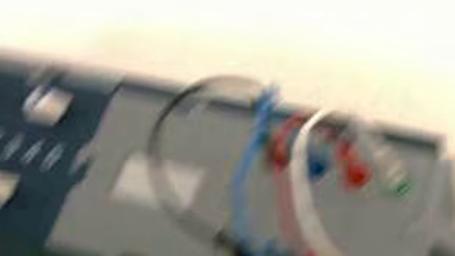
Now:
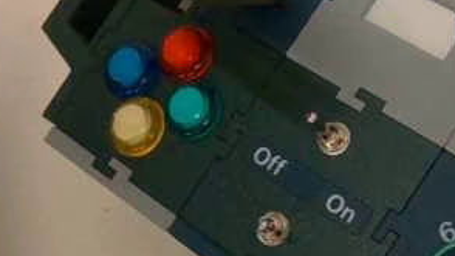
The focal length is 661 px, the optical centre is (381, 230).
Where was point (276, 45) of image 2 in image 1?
[39, 233]
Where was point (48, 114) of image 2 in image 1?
out of view
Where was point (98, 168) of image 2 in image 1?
out of view
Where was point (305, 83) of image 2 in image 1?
out of view
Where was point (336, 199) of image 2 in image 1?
out of view
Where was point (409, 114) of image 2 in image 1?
out of view
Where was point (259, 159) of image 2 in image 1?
out of view
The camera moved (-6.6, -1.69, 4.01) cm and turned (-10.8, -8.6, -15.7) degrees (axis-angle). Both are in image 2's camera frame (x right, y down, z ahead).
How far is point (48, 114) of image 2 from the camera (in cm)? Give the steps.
Match in image 1: out of view, so can't triangulate
Depth ≈ 36.9 cm
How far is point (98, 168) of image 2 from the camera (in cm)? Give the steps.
Match in image 1: out of view, so can't triangulate
Depth ≈ 35.6 cm
